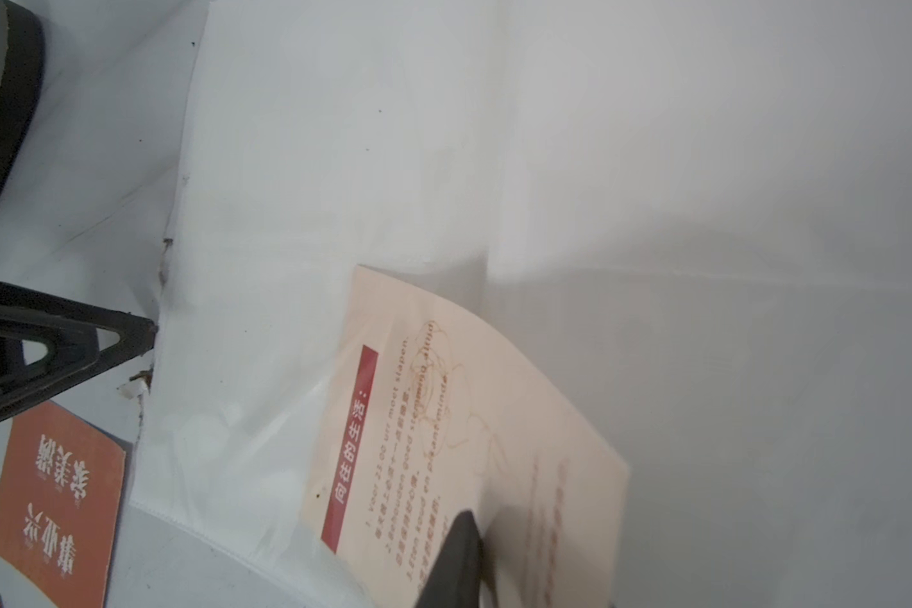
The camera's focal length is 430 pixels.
What distance along the pointing axis separates the jaws from the orange card at pixel (x=62, y=473)?

0.121 metres.

Is the orange card at pixel (x=62, y=473) left or right of the gripper, and by how much?

Approximately 0.272 metres to the left.

